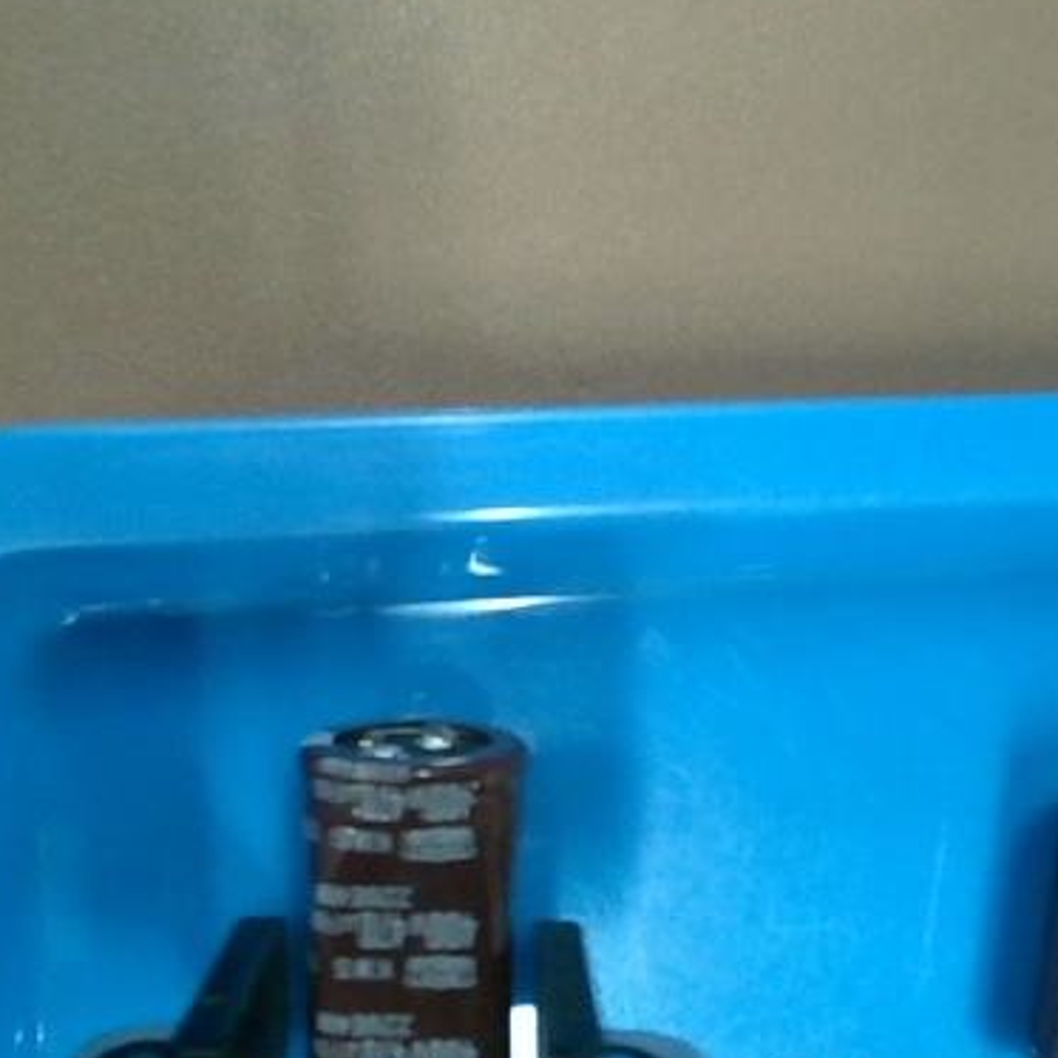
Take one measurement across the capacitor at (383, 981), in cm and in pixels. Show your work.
Physical size ~ 2.4 cm
Edge pixels: (307, 981), (509, 981)
Apparent size = 509 - 307 = 202 px
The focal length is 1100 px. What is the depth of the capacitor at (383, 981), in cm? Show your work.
Depth = focal length * physical size / apparent size = 1100 * 2.4 / 202 = 13.1 cm
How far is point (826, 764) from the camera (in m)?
0.167
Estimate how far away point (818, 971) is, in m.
0.170
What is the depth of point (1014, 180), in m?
0.164
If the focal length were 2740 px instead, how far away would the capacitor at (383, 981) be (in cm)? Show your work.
Depth = focal length * physical size / apparent size = 2740 * 2.4 / 202 = 32.6 cm
